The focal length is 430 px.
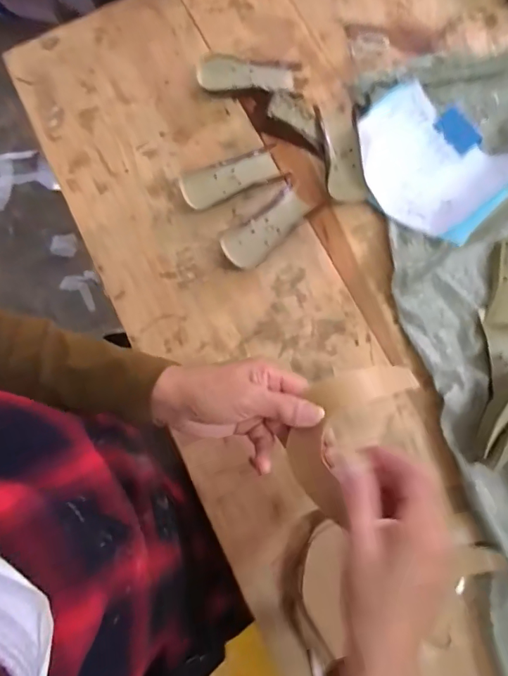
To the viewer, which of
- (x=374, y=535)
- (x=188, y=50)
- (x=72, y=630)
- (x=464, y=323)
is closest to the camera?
(x=72, y=630)

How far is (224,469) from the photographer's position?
1.437 ft

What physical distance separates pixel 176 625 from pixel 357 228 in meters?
0.44

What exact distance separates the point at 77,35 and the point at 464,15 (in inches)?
18.83

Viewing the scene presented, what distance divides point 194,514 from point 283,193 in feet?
1.21

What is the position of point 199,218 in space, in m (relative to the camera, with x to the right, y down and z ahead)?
(-0.061, -0.134, 0.488)

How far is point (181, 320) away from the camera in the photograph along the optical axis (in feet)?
1.53

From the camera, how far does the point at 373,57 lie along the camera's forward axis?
52.9 cm

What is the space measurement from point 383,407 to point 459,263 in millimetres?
171

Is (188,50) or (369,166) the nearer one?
(369,166)

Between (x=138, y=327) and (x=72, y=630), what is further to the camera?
(x=138, y=327)

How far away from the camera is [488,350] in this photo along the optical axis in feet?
1.45

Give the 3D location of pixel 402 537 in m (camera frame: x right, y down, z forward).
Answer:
(0.090, 0.121, 0.263)

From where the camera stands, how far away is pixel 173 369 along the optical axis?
1.119ft

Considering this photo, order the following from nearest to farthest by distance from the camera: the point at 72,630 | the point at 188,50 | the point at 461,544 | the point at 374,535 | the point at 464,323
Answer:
the point at 72,630 < the point at 374,535 < the point at 461,544 < the point at 464,323 < the point at 188,50

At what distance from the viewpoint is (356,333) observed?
46.1 centimetres

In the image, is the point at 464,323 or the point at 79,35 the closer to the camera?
the point at 464,323

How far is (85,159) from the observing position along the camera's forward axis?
0.51 meters

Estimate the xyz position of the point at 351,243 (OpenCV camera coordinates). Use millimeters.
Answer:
(108, -105, 482)

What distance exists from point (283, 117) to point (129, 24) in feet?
0.79

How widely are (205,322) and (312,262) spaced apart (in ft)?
0.44

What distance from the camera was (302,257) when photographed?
0.48 meters

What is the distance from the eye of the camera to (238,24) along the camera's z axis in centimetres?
53.8
